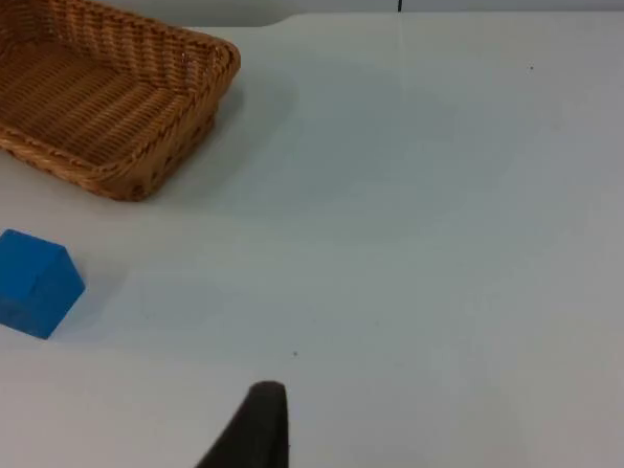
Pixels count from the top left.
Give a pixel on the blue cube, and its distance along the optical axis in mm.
[28, 281], 420 millimetres
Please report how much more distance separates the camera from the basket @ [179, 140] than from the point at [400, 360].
Around 96 millimetres
